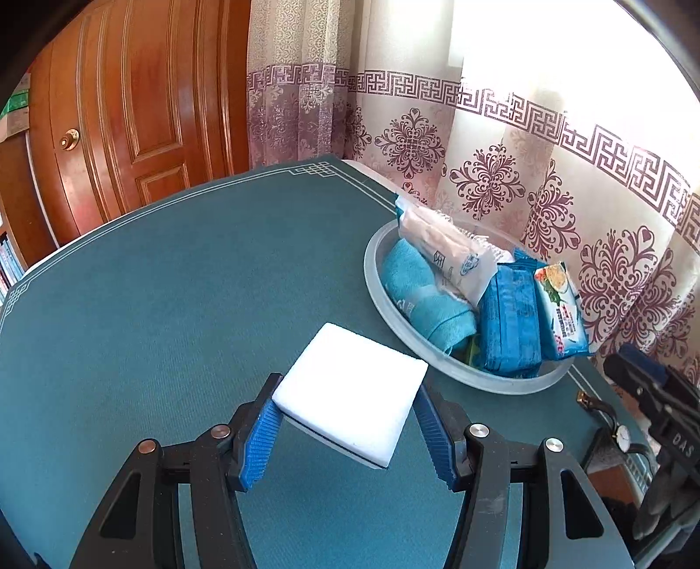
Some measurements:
In the real world, how wide is the white sponge block (cm)?
Answer:
Approximately 4.9 centimetres.
Who's farther from the camera here, the translucent round plastic basin or the blue woven cloth located at (x=446, y=321)?
Answer:
The translucent round plastic basin.
What is the distance between the camera and the pale snack pack located at (x=562, y=332) (cm)?
Answer:
Approximately 16.6 centimetres.
Depth of the white sponge block from the viewer (cm)?
Answer:
Approximately 10.1 centimetres.
